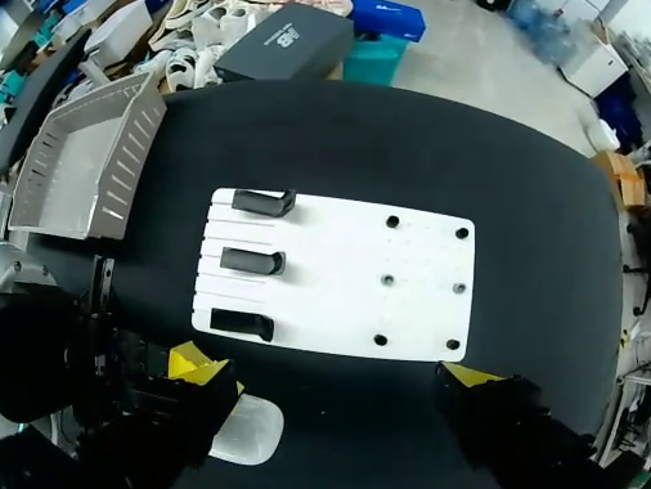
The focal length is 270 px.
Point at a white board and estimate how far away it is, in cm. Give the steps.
Pixel: (360, 279)
Opposite edges: (326, 351), (345, 199)
Size in the image = sqrt((345 - 326)^2 + (351 - 199)^2) = 153 px
Real size ≈ 15.7 cm
Distance = focal length * real size / size in the image = 270 * 15.7 / 153 = 27.7 cm
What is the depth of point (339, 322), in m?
0.264
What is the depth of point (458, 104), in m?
0.312
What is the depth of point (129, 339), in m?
0.108
